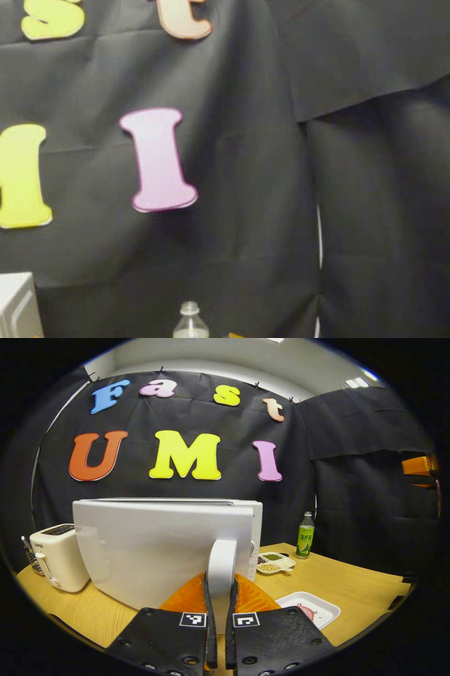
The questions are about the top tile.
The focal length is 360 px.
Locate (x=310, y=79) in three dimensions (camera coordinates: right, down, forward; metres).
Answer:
(0.249, -0.279, 0.916)

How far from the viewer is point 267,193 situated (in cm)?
91.0

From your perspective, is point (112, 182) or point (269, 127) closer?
point (112, 182)

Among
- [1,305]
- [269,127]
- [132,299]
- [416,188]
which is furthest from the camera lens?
[269,127]

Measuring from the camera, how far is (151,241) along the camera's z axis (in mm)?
792

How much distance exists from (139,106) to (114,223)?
34.7 centimetres

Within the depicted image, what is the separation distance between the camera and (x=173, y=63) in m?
0.918

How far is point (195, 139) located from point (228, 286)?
1.408 ft

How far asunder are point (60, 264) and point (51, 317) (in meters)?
0.156

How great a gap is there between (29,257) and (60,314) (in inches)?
6.95

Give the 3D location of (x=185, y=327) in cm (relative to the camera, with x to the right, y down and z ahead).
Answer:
(-5.0, 28.8, 50.3)

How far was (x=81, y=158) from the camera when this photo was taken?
78.1 cm

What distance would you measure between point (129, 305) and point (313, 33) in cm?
94.7

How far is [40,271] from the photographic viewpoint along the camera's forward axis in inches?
26.97

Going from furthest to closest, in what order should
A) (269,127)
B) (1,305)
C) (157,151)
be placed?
(269,127)
(157,151)
(1,305)

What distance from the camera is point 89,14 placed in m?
0.872

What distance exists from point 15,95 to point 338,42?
33.42 inches

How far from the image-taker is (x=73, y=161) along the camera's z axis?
0.773m

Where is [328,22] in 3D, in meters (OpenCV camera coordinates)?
(0.310, -0.447, 0.837)

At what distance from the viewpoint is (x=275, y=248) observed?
891 mm

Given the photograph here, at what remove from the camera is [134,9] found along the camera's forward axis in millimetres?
920

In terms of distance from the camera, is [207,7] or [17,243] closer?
[17,243]
